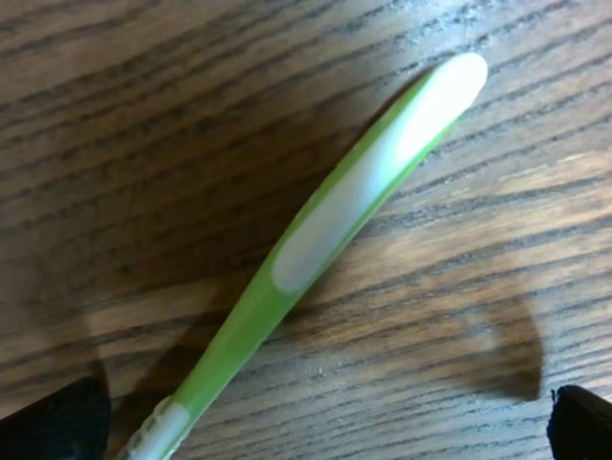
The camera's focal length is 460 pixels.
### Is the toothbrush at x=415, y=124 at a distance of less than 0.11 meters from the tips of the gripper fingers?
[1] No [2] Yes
2

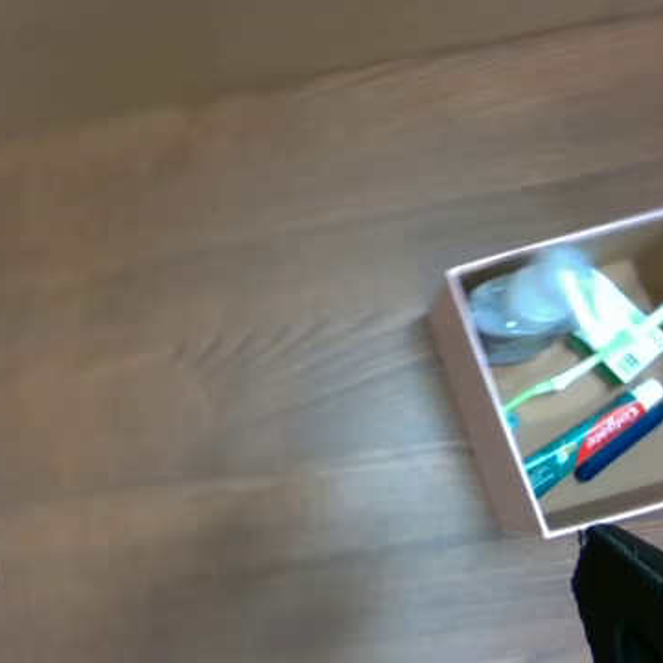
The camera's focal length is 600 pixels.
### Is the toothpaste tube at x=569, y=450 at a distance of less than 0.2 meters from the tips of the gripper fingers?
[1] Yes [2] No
2

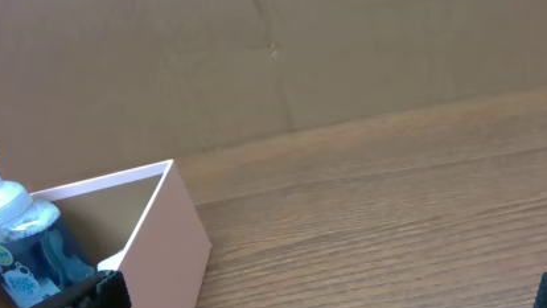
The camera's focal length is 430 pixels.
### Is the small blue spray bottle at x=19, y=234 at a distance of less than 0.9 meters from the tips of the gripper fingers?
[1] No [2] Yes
2

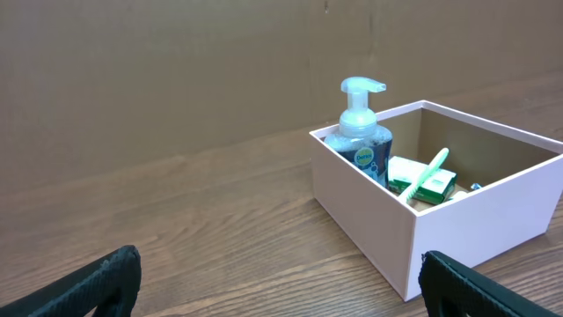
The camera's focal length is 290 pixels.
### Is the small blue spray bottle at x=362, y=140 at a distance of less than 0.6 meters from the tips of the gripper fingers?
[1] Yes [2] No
1

